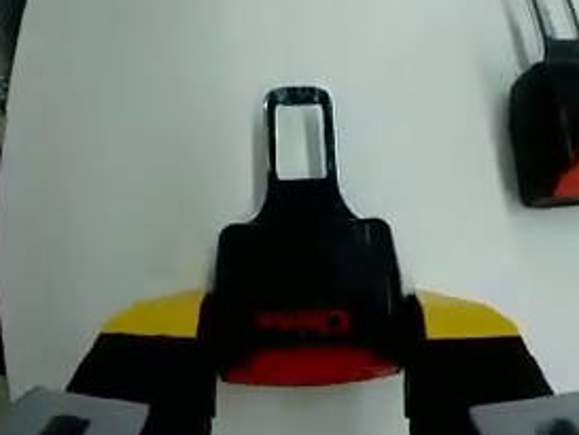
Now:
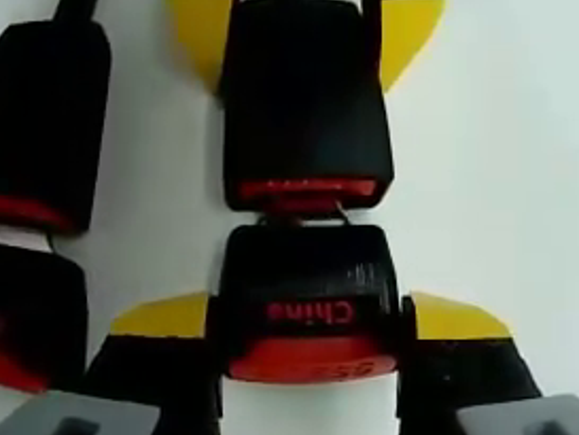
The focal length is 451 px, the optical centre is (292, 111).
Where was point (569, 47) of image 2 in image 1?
out of view
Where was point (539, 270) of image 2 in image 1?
out of view
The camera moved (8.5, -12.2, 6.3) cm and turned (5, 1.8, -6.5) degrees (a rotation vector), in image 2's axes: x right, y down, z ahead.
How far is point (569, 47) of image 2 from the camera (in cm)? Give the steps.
Same point in image 1: out of view, so can't triangulate
Estimated depth ≈ 19.8 cm
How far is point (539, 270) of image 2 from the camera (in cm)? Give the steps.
Same point in image 1: out of view, so can't triangulate
Estimated depth ≈ 14.7 cm
